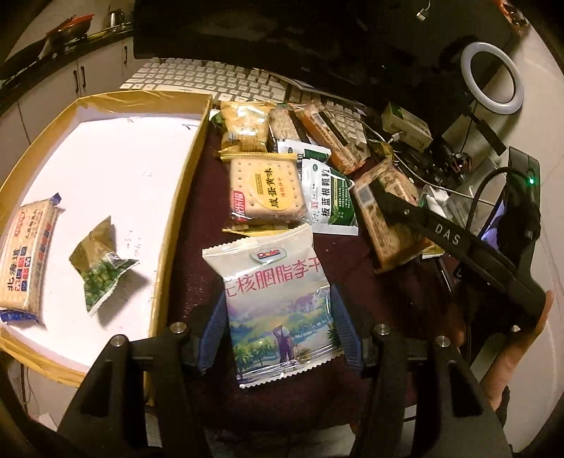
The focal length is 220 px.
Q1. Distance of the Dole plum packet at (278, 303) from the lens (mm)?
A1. Roughly 113 mm from the viewpoint.

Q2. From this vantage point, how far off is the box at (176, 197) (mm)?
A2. About 129 mm.

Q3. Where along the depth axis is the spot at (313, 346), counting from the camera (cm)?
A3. About 10.6 cm from the camera.

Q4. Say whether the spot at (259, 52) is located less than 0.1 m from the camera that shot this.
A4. nope

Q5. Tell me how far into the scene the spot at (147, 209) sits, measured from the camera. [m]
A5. That's 0.160 m.

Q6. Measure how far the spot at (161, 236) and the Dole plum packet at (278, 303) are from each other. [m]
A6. That's roughly 0.106 m.

